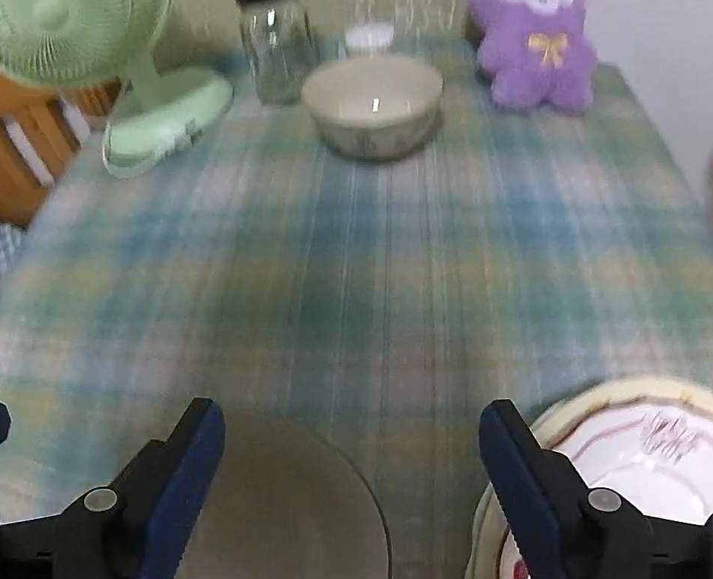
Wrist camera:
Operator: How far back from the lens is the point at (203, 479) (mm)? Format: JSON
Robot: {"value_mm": 94}
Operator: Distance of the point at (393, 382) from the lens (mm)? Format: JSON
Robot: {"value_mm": 292}
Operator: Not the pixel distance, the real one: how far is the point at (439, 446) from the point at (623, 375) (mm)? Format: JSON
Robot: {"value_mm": 136}
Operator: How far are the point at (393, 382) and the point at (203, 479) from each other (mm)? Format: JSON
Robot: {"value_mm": 207}
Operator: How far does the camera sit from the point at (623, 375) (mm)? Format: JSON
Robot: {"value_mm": 273}
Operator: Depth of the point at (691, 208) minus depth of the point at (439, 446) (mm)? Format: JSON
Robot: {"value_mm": 87}
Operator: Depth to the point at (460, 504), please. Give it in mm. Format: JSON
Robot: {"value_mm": 243}
